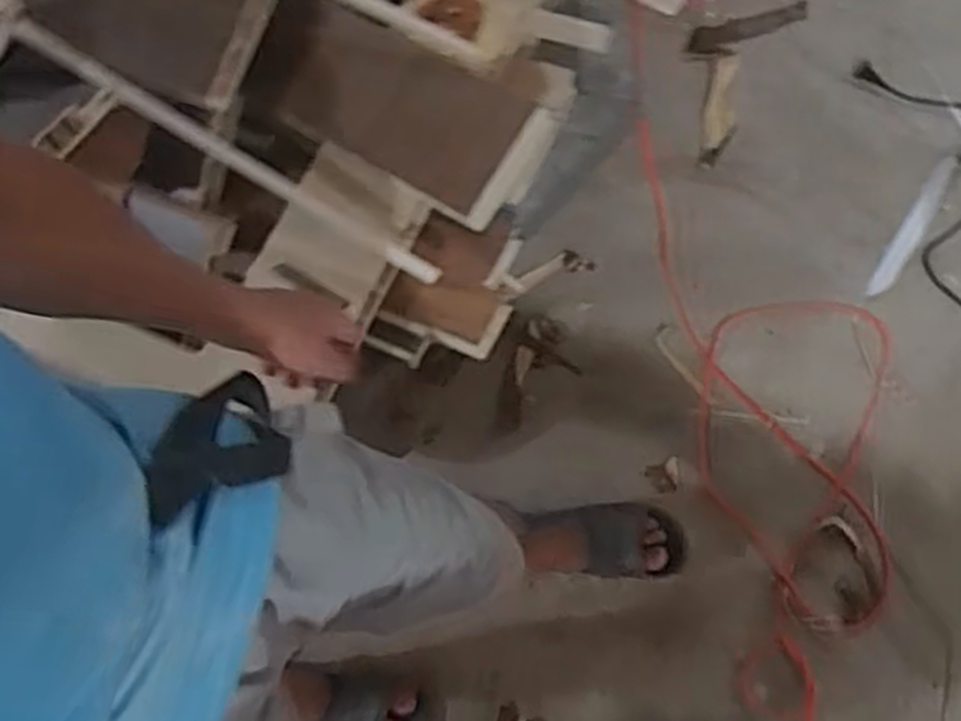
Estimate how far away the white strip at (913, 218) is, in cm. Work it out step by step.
Edge pixels: (956, 156), (871, 298)
Actual size ≈ 26.3 cm
Size in pixels = √((956 - 871)² + (298 - 156)²) = 165 px
Focal length ≈ 950 px
Depth = focal length · actual size / size in pixels = 950 · 26.3 / 165 = 151.4 cm
